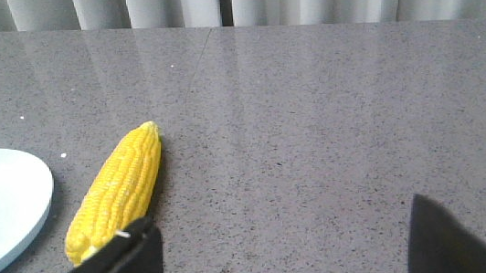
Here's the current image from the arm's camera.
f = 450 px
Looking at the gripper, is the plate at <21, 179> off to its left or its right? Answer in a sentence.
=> With respect to the fingers, the plate at <21, 179> is located on the left.
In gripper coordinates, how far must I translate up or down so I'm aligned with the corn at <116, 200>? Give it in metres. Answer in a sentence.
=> The gripper's vertical error to the corn at <116, 200>, expressed in its own frame, is 0.112 m down.
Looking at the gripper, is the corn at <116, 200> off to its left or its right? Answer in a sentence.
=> With respect to the fingers, the corn at <116, 200> is located on the left.
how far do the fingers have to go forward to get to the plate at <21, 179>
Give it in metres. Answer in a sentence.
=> Along the gripper's pointing direction, the plate at <21, 179> lies ahead of the fingertips by 0.296 m.
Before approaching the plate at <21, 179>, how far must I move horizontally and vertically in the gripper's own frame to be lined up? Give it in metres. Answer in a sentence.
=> Aligning the claw with the plate at <21, 179> in the end effector's frame takes 0.257 m left and 0.135 m down.
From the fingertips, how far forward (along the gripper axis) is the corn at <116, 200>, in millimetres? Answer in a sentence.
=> The approach depth from the fingertips to the corn at <116, 200> is about 215 mm.
